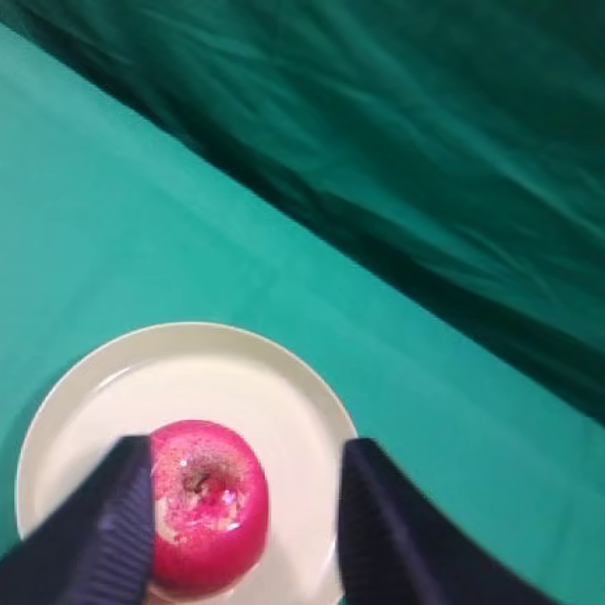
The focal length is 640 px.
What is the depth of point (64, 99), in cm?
51.9
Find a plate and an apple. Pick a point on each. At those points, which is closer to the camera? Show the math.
Plate: pixel (187, 370), depth ~ 39.5 cm
Apple: pixel (207, 475), depth ~ 28.8 cm
Compare the depths: 28.8 < 39.5
Answer: apple
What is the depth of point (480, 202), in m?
0.422
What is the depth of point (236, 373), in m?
0.399
